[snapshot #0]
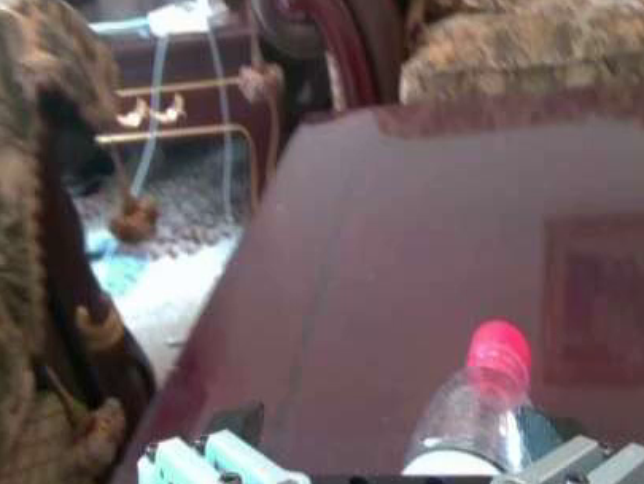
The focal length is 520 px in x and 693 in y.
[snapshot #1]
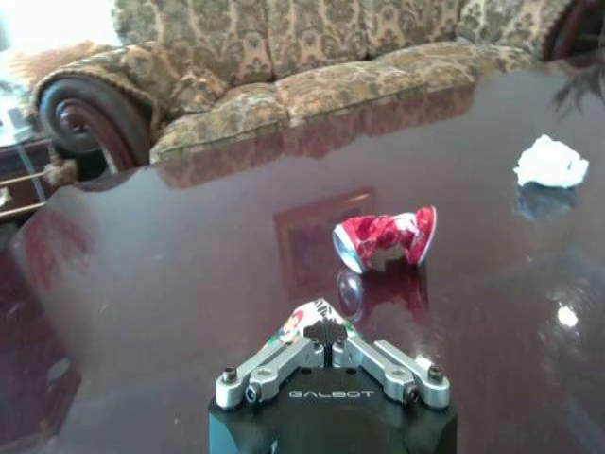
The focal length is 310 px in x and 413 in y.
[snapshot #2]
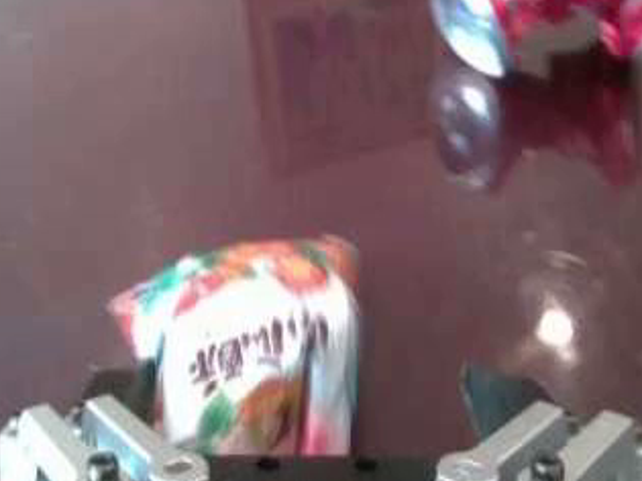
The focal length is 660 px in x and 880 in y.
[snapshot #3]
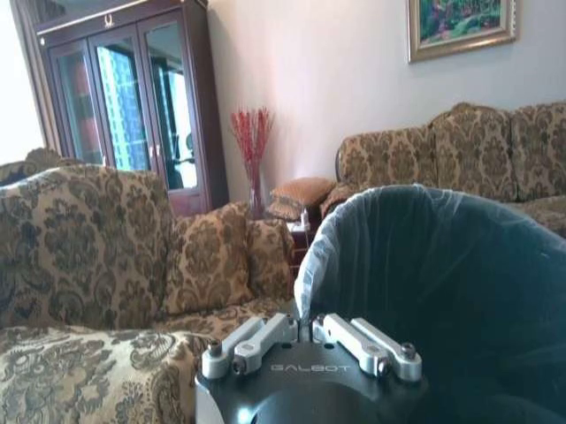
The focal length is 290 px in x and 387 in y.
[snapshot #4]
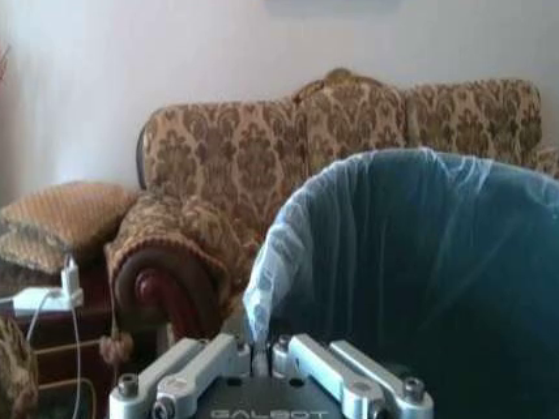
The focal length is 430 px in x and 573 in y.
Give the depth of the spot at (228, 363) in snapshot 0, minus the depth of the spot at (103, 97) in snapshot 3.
-2278 millimetres

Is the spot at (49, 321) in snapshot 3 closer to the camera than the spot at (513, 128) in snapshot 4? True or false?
True

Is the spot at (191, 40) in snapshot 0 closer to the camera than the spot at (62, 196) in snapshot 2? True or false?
False

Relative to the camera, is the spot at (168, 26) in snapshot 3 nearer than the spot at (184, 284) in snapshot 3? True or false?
False

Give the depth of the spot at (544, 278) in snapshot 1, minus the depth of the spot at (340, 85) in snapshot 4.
-1787 millimetres

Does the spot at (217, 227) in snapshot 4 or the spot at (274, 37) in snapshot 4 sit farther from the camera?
The spot at (274, 37) in snapshot 4

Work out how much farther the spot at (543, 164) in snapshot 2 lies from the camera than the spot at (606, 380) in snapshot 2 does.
62 millimetres

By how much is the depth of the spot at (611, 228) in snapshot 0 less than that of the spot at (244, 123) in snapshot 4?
1498 millimetres

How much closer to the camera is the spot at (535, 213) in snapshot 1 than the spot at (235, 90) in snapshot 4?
1751 millimetres

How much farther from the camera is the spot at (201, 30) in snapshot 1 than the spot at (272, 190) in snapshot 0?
948 millimetres

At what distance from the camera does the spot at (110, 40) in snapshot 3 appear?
2517 millimetres

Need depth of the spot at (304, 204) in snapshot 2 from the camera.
298 millimetres

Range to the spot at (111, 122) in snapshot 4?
1981 millimetres

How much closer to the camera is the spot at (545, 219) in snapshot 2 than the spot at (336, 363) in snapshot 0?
67 millimetres

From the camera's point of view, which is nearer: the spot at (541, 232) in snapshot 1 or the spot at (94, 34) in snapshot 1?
The spot at (541, 232) in snapshot 1

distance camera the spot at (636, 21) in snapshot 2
312 millimetres

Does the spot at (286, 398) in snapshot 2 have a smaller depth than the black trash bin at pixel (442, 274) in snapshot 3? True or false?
True

